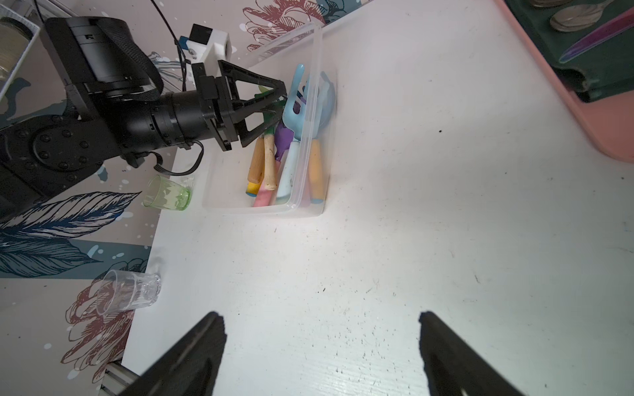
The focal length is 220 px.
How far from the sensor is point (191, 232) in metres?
0.52

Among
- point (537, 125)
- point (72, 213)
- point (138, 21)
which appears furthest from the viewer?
point (138, 21)

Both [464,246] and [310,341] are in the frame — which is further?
[310,341]

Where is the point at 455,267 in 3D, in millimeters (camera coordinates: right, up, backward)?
(159, -76, -254)

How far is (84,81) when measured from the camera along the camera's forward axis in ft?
0.69

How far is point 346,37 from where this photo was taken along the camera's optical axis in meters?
0.45

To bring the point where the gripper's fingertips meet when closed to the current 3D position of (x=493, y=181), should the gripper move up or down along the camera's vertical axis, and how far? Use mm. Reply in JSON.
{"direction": "up", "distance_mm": 67}

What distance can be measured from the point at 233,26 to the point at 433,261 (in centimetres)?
66.7

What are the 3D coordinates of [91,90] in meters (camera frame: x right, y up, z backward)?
(-0.219, 0.096, -0.216)

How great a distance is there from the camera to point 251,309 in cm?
37.5

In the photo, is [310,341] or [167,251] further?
[167,251]

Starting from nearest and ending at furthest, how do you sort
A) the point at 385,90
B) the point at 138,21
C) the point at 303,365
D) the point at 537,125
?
the point at 537,125 → the point at 303,365 → the point at 385,90 → the point at 138,21

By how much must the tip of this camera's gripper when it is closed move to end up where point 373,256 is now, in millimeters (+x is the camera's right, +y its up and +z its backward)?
(76, -25, -206)

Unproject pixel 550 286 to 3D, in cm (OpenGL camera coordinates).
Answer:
(22.5, -8.1, -21.3)

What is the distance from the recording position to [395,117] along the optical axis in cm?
34.3

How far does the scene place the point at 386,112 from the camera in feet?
1.16

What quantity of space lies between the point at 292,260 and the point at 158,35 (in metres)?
0.69

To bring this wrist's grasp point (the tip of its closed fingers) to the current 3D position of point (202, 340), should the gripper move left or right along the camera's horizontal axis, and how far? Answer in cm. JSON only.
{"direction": "left", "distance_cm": 4.2}

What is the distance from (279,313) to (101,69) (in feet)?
1.15

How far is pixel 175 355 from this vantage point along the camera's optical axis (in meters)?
0.07

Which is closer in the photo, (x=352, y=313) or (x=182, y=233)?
(x=352, y=313)

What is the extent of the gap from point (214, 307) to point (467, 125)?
495mm

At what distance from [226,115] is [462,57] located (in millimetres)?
336

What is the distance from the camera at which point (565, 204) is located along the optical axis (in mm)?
224

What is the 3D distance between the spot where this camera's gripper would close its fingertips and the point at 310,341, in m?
0.26

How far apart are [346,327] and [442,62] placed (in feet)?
1.24

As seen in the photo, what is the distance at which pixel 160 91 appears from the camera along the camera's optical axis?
25.9 cm
